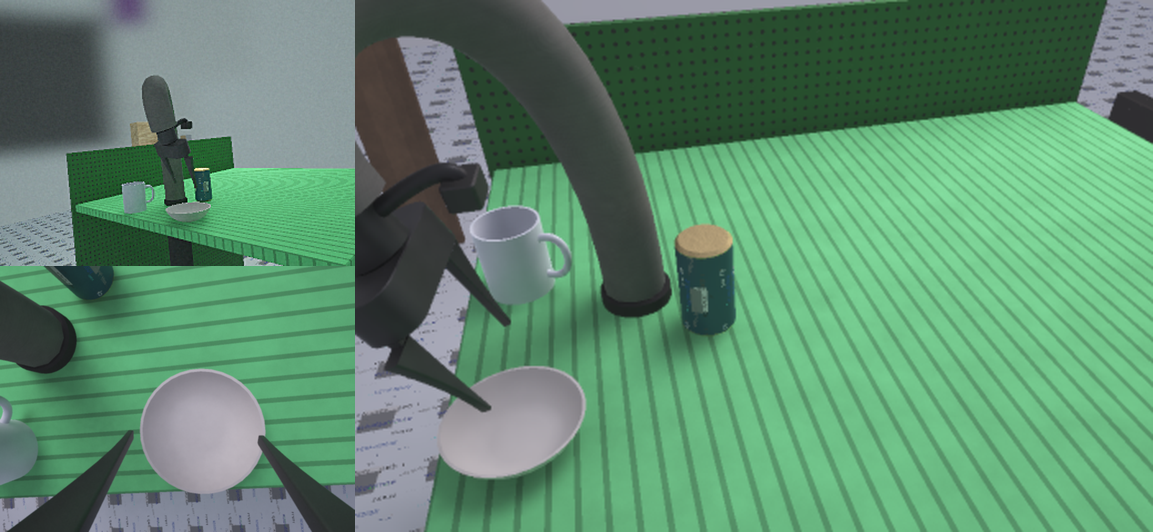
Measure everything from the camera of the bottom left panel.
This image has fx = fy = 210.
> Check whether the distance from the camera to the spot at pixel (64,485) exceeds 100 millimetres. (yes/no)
Yes
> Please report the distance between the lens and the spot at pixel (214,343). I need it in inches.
The distance from the camera to the spot at pixel (214,343) is 10.7 inches.
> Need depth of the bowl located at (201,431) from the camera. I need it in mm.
The camera sees the bowl located at (201,431) at a depth of 263 millimetres.
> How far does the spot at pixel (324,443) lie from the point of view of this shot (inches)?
In this image, the depth of the spot at pixel (324,443) is roughly 9.9 inches.
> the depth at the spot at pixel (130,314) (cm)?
The z-distance from the camera to the spot at pixel (130,314) is 28.5 centimetres.
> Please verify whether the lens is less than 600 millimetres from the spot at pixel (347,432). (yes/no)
Yes
